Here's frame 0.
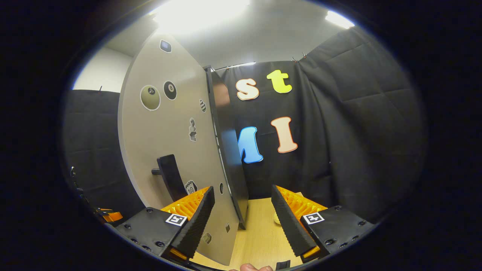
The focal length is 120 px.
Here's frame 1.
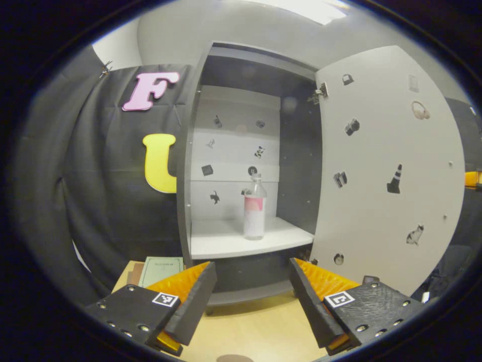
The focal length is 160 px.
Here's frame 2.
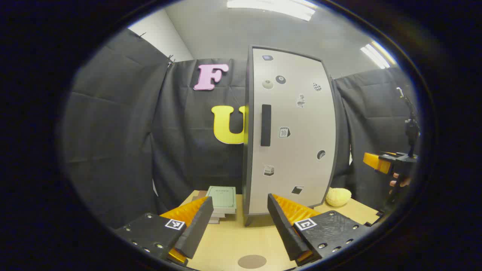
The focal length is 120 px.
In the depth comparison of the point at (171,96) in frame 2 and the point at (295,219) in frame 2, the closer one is the point at (295,219) in frame 2.
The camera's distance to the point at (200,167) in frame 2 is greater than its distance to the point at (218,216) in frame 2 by 37.3 cm.
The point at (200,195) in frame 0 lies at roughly 11.8 cm from the camera.
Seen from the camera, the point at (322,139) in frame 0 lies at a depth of 78.1 cm.
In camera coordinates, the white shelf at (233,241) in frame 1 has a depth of 41.9 cm.
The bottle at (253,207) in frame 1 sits 42.5 cm from the camera.
